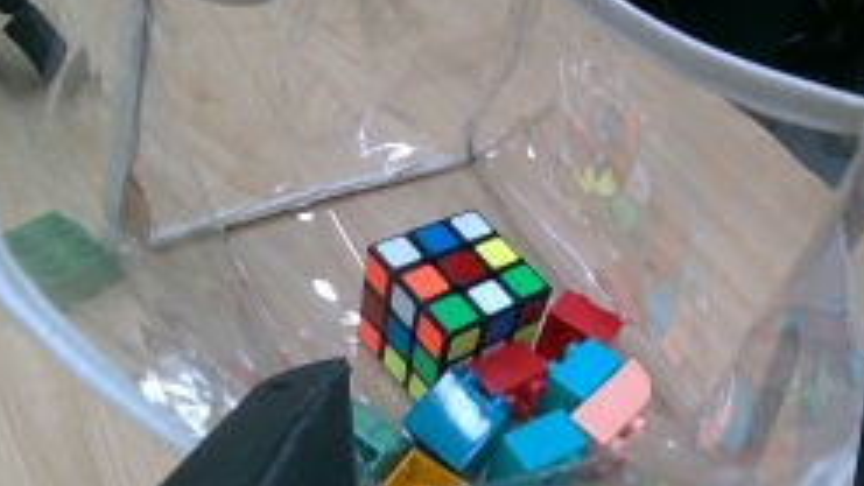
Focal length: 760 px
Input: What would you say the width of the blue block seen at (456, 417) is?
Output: 0.033 m
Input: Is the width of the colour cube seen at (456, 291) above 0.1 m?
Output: no
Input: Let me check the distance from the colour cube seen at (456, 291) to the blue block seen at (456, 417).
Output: 0.050 m
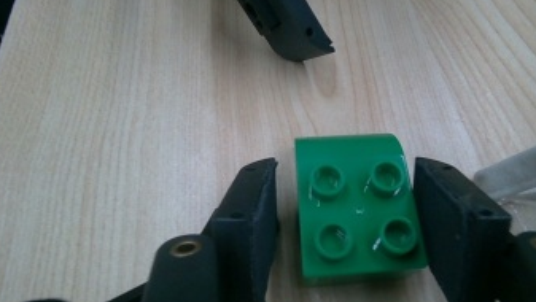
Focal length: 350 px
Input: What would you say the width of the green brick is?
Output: 0.028 m
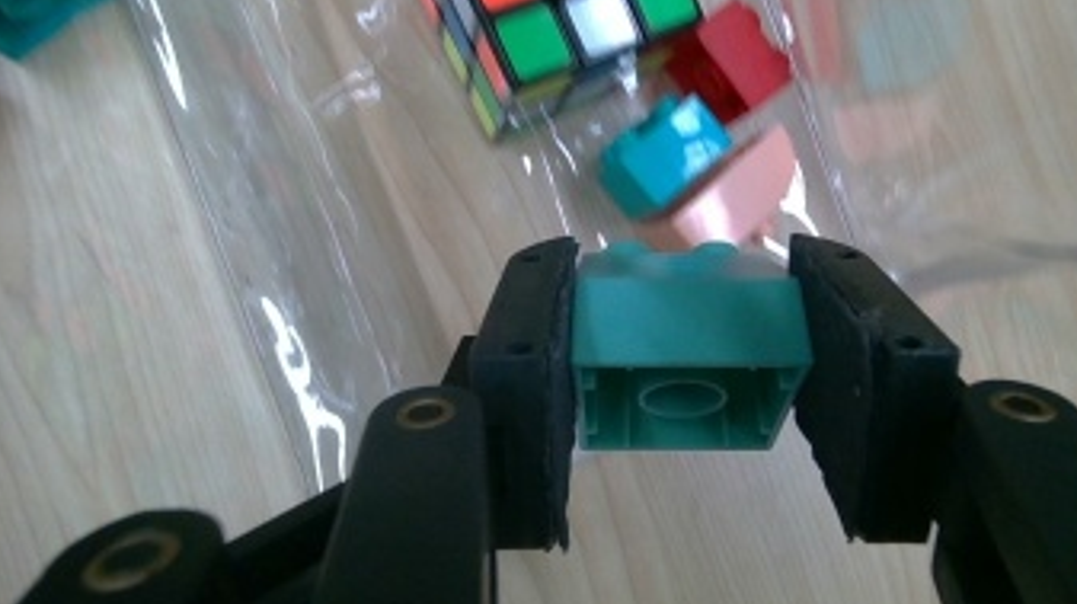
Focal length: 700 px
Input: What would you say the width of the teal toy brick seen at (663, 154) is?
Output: 0.023 m
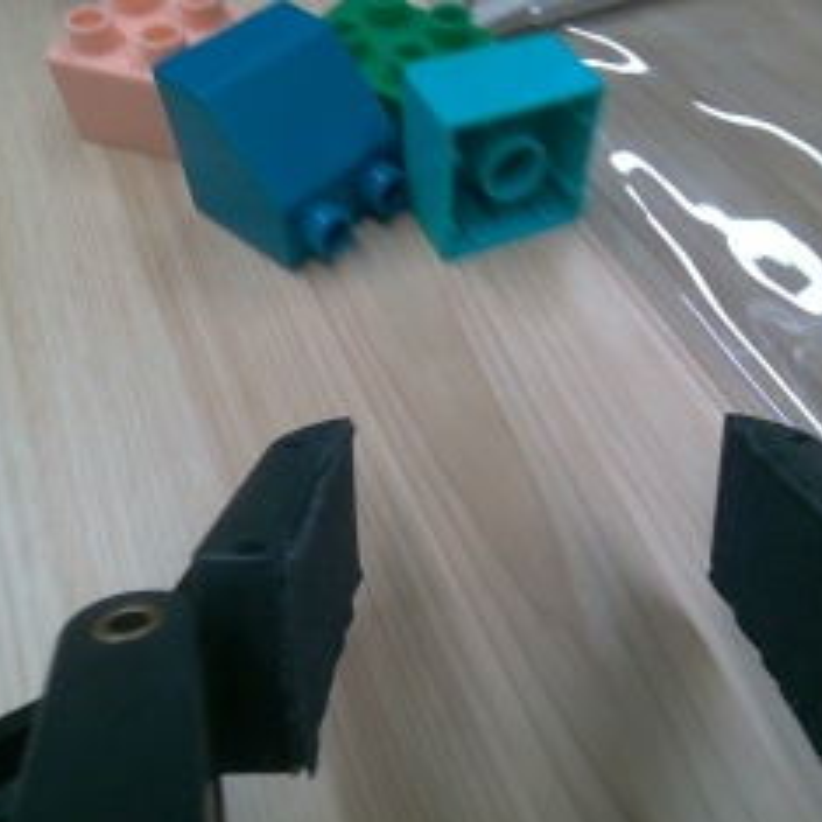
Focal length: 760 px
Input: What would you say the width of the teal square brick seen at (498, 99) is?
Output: 0.035 m
